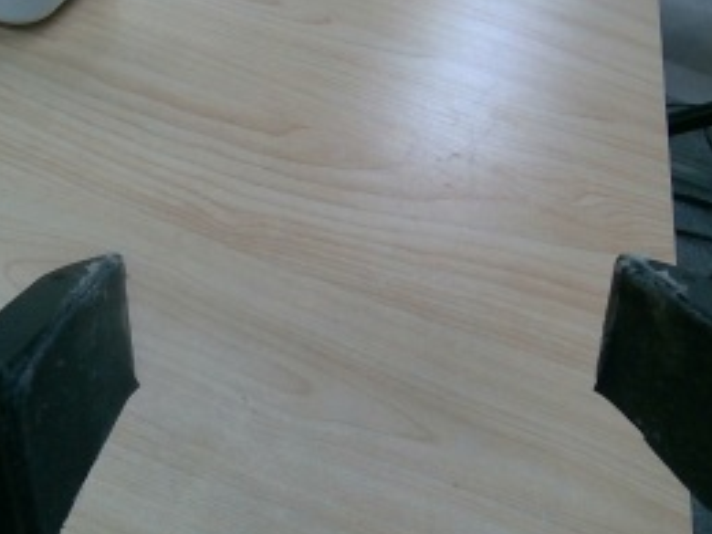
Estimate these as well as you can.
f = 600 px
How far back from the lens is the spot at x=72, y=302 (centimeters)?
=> roughly 7.6 cm
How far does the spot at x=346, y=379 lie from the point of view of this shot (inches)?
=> roughly 8.8 in
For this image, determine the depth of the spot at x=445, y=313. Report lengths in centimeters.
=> roughly 25.0 cm
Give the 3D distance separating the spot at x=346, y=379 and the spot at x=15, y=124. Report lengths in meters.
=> roughly 0.187 m
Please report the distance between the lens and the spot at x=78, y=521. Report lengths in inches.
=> roughly 7.0 in
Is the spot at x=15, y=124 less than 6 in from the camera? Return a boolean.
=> false
